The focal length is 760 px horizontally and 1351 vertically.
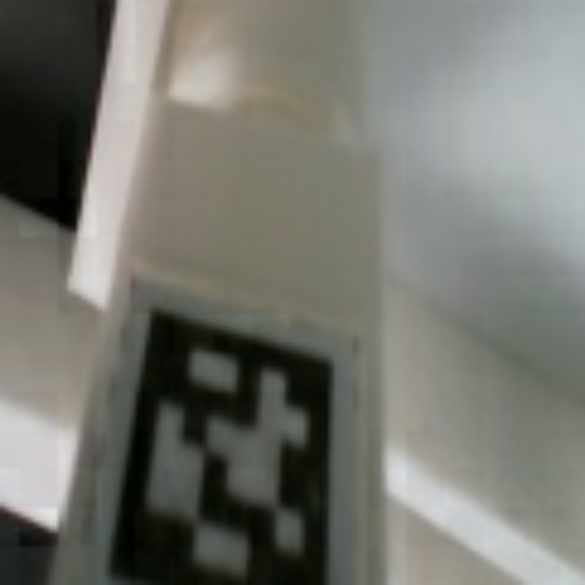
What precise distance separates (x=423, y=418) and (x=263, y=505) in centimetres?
7.3

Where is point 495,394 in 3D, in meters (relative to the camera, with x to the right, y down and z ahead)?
(0.040, 0.011, 0.156)

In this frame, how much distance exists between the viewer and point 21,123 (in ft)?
0.524

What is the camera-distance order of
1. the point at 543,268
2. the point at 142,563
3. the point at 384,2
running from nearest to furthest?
the point at 142,563, the point at 384,2, the point at 543,268

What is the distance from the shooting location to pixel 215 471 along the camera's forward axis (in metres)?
0.079

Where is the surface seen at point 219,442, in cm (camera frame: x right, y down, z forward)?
(-0.8, 0.9, 8.0)

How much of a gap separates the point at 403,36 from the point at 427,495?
47 millimetres

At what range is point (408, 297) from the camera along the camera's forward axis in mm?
156

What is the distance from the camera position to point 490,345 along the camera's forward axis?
0.161 meters

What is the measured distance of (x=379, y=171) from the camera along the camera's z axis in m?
0.101

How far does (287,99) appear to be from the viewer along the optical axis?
10.7 cm

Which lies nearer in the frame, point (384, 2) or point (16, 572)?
point (384, 2)

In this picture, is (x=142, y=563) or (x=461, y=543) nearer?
(x=142, y=563)

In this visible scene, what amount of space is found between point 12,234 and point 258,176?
0.276 ft

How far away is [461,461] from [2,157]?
0.103 metres

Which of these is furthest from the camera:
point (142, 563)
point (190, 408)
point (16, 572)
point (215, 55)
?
point (16, 572)

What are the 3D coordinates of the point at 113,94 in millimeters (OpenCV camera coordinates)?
(-27, -17, 114)

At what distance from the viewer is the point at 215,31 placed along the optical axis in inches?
4.43

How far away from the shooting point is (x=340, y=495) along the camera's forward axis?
0.265ft

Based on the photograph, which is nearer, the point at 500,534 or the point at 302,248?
the point at 302,248

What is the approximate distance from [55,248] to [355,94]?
7.7cm

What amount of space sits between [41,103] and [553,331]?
0.108 metres

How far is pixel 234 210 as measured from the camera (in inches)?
3.64
